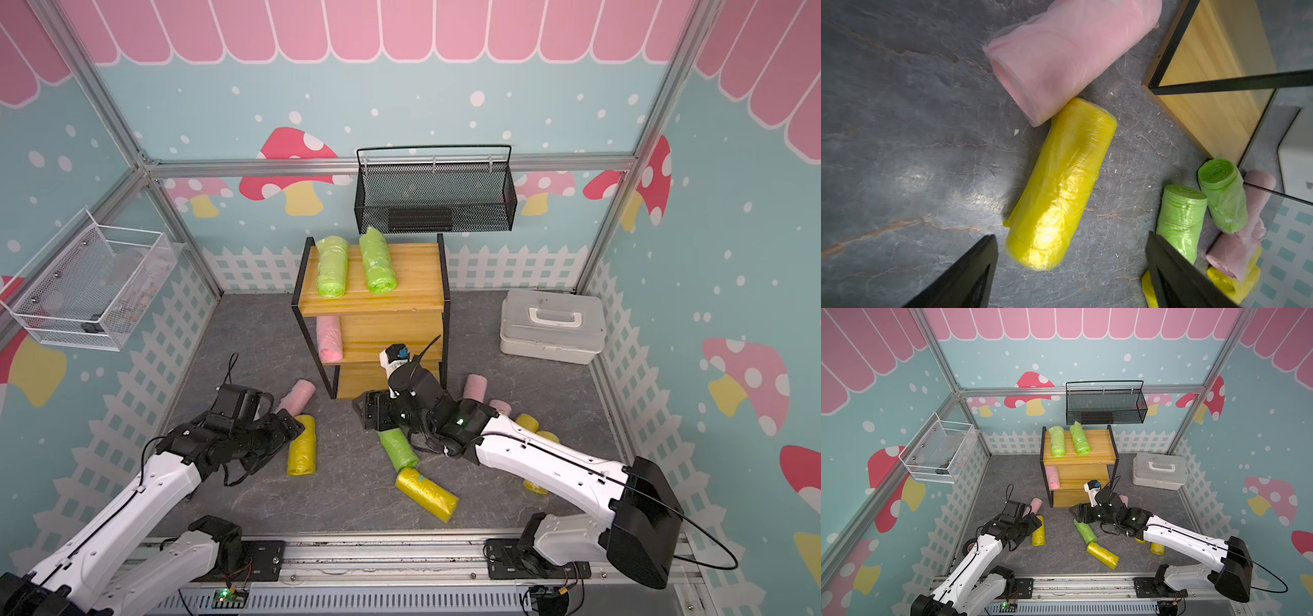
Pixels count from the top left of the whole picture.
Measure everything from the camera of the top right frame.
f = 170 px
**Question:** What's the z-distance of the yellow roll at (1060, 186) from the camera? (Unit: millimetres)
**Answer:** Approx. 133 millimetres

**Question:** What's the z-distance of the pink roll at (1068, 53) from the camera? (Unit: millimetres)
**Answer:** Approx. 111 millimetres

**Question:** wondering how long the yellow roll at (1060, 186) is
(Unit: millimetres)
**Answer:** Approx. 129 millimetres

**Question:** How much is the width of the yellow roll at (1060, 186)? (Unit: millimetres)
**Answer:** Approx. 53 millimetres

